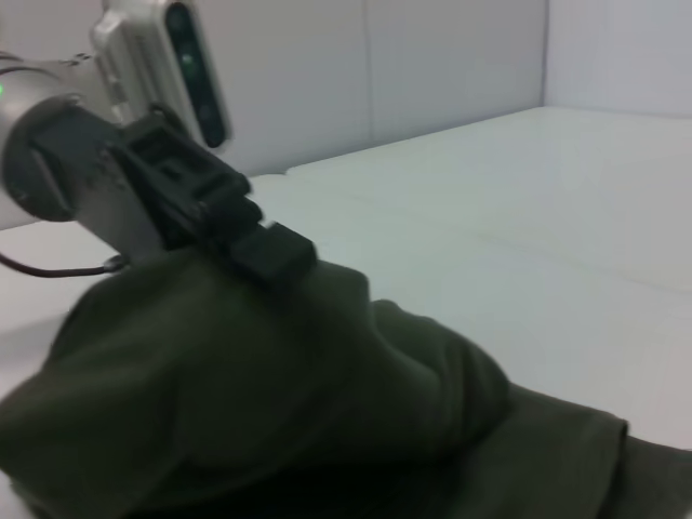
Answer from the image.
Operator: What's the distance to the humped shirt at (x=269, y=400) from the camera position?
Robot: approx. 26.3 centimeters
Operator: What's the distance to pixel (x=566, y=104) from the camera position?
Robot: approx. 123.1 centimeters
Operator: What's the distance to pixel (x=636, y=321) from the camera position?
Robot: approx. 45.7 centimeters
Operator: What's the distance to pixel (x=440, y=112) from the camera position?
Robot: approx. 115.0 centimeters
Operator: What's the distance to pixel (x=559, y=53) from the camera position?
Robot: approx. 120.8 centimeters
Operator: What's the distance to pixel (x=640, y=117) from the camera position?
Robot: approx. 109.2 centimeters
